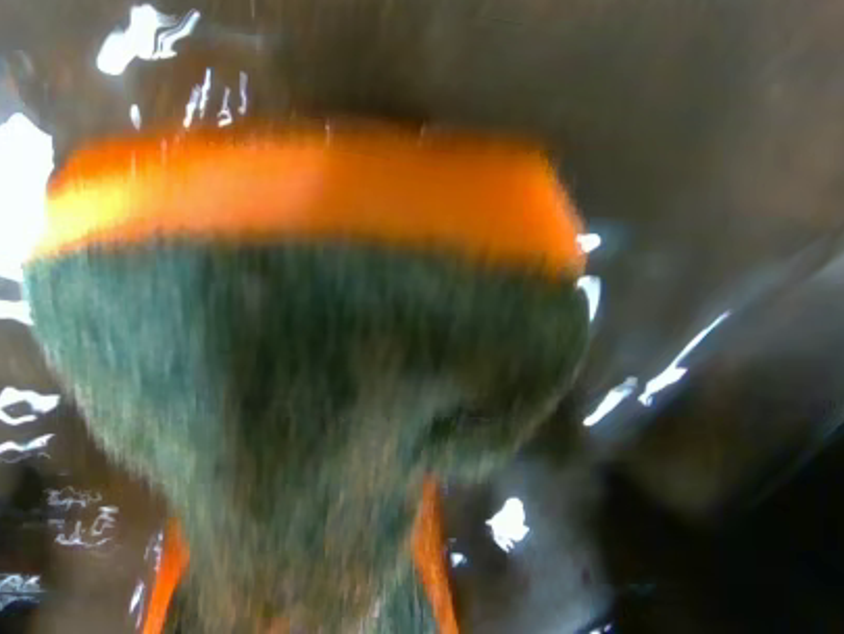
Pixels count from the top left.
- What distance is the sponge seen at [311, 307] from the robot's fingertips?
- 0.044 metres
